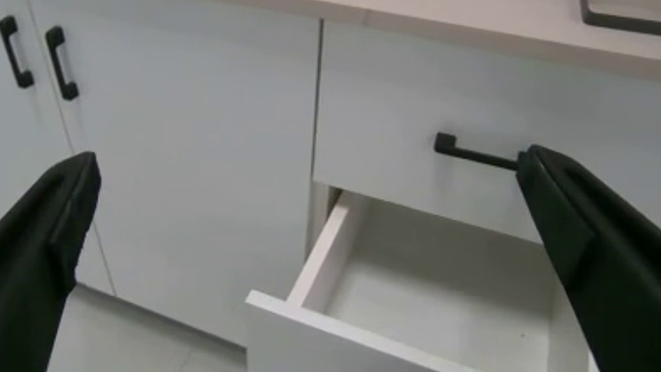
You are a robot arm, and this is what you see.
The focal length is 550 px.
- With pixel (100, 51) as zero, what's the depth of pixel (261, 254)? I need it in mm.
= 128
- Is the camera closer to pixel (24, 144) than to pixel (70, 12)? Yes or no?
= no
- what is distance of pixel (306, 173) to the camera
I need it in mm.
= 670
- From where this photo was taken, how far away is pixel (418, 271)? I need it in mm.
= 803
